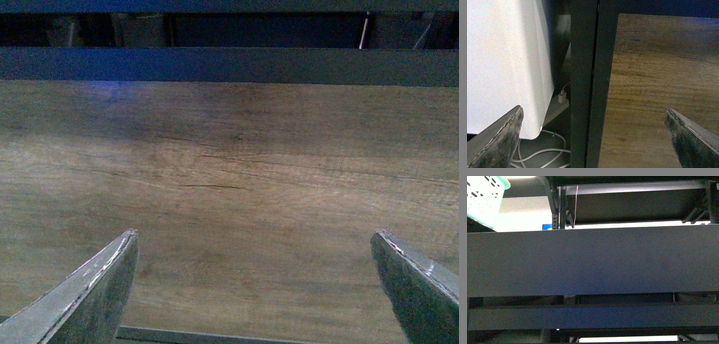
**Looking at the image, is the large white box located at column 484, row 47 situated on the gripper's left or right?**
left

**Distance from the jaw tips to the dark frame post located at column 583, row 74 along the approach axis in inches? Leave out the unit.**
7.5

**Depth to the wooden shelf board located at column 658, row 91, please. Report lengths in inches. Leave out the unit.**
13.3

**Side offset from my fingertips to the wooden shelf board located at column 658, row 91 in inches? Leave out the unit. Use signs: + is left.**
-5.8

